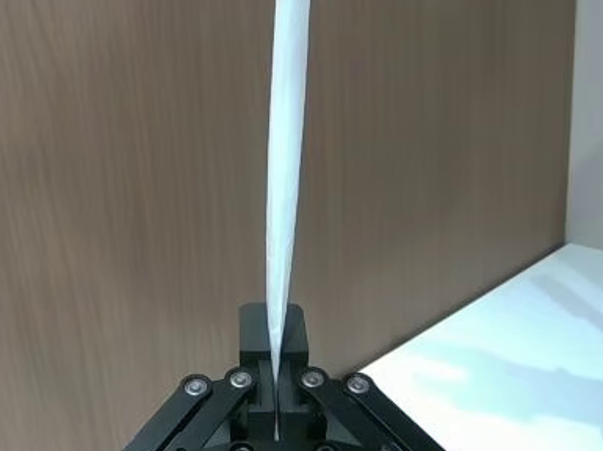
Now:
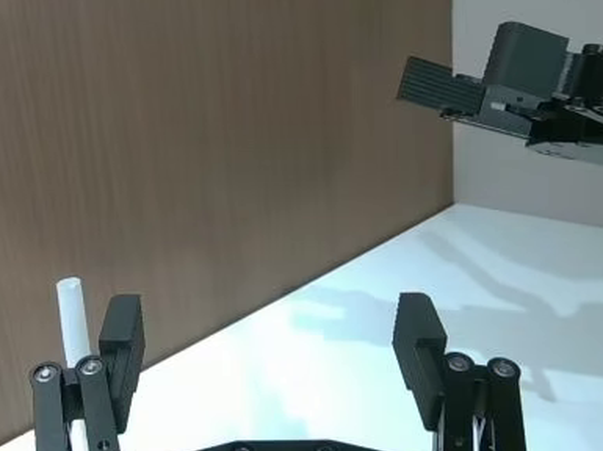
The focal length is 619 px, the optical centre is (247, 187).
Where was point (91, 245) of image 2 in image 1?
[201, 295]
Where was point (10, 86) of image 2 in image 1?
[125, 116]
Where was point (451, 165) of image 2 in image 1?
[565, 200]
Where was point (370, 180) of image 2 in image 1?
[485, 219]
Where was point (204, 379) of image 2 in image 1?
out of view
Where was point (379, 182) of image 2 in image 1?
[495, 220]
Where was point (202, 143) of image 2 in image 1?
[321, 179]
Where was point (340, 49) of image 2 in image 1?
[465, 73]
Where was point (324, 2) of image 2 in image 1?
[452, 21]
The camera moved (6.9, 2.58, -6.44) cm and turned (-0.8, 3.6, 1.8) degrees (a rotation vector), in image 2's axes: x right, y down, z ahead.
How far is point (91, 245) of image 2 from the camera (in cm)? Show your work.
Same point in image 1: (201, 295)
Lens distortion: small
Without the rotation = (201, 295) rotated by (0.8, -3.6, -1.8) degrees = (165, 289)
Shift in x = 165 - 91 = 74 px
Pixels from centre = 165 - 247 = -82 px
Depth = (focal length · move right - pixels from centre · move ahead) / shift = (619 · 6.9 - (-82) · (-6.44)) / 74 = (4271.1 - 528.08) / 74 = 3743.02 / 74 = 50.6 cm
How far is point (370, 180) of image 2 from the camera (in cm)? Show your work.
Same point in image 1: (485, 219)
Lens distortion: small
Without the rotation = (485, 219) rotated by (0.8, -3.6, -1.8) degrees = (442, 203)
Shift in x = 442 - 370 = 72 px
Pixels from centre = 442 - 247 = 195 px
Depth = (focal length · move right - pixels from centre · move ahead) / shift = (619 · 6.9 - 195 · (-6.44)) / 72 = (4271.1 - (-1255.8)) / 72 = 5526.9 / 72 = 76.8 cm
